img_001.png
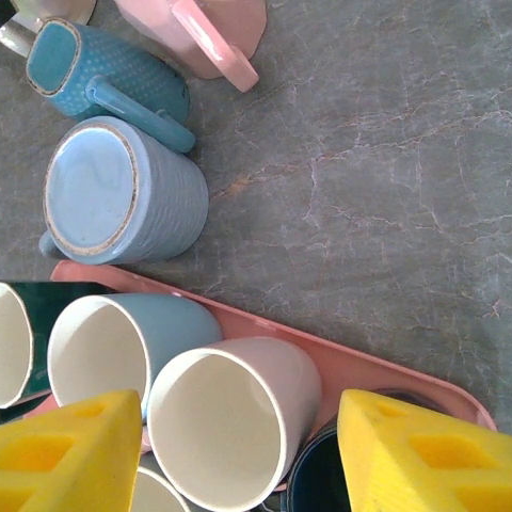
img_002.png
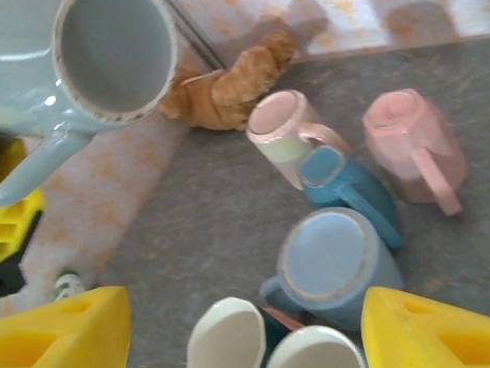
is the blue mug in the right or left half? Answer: right
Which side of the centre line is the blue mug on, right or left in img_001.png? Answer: left
